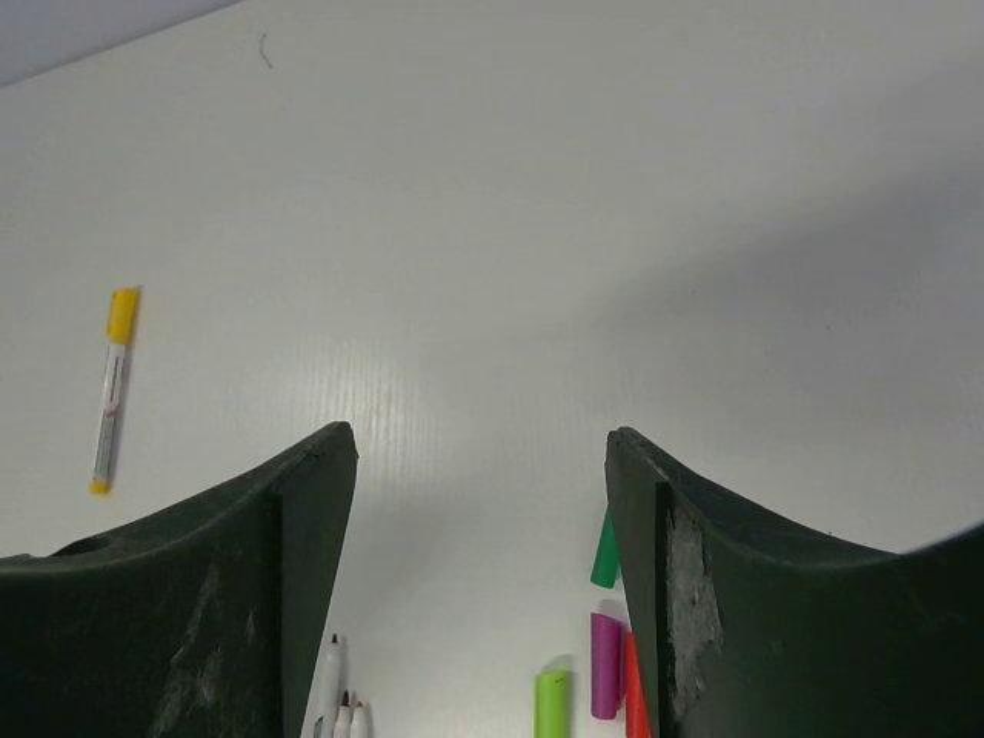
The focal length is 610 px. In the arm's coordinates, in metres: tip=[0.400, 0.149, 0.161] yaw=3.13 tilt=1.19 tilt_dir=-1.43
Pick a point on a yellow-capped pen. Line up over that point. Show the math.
Yellow-capped pen: pixel (125, 300)
Spot straight below the gripper: (607, 485)
Offset right in the picture ≈ -0.325 m
Offset up in the picture ≈ 0.131 m
Picture right, in the arm's axes = (cos(yaw), sin(yaw)) = (cos(3.13), sin(3.13)) = (-1.000, 0.012)
Picture up, in the arm's axes = (-sin(yaw), cos(yaw)) = (-0.012, -1.000)
Move = offset right * picture right + offset up * picture up = -0.325 * (-1.000, 0.012) + 0.131 * (-0.012, -1.000) = (0.323, -0.135) m
New position = tip + move = (0.400, 0.149) + (0.323, -0.135) = (0.723, 0.014) m
Length of the move = sqrt(0.323^2 + (-0.135)^2) = 0.350 m
Already lined up (within 0.02 m)? 0.350 >= 0.02, so no
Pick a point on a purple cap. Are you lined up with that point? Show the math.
Purple cap: pixel (606, 629)
Spot straight below the gripper: (607, 485)
Offset right in the picture ≈ -0.001 m
Offset up in the picture ≈ -0.063 m
Picture right, in the arm's axes = (cos(yaw), sin(yaw)) = (cos(3.13), sin(3.13)) = (-1.000, 0.012)
Picture up, in the arm's axes = (-sin(yaw), cos(yaw)) = (-0.012, -1.000)
Move = offset right * picture right + offset up * picture up = -0.001 * (-1.000, 0.012) + (-0.063) * (-0.012, -1.000) = (0.002, 0.063) m
New position = tip + move = (0.400, 0.149) + (0.002, 0.063) = (0.402, 0.212) m
Length of the move = sqrt(0.002^2 + 0.063^2) = 0.063 m
Lined up (within 0.02 m)? 0.063 >= 0.02, so no
